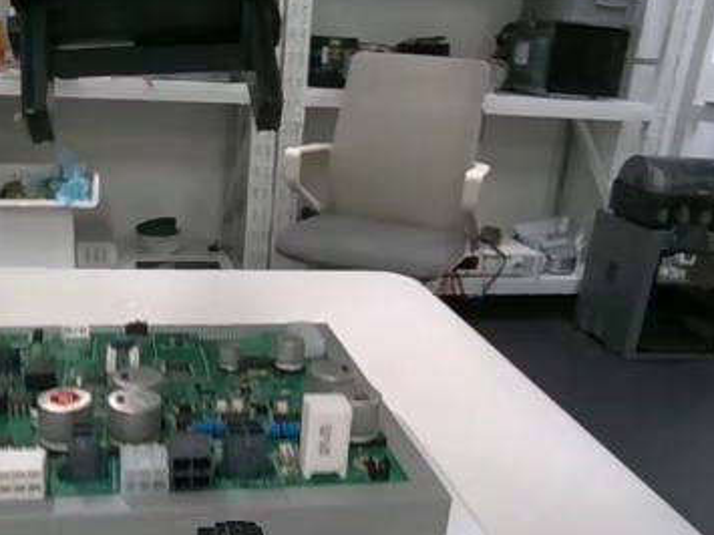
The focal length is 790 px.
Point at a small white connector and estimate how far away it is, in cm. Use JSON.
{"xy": [139, 469], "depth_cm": 23.9}
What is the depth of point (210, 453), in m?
0.244
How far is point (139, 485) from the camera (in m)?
0.239
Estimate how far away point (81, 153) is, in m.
2.876
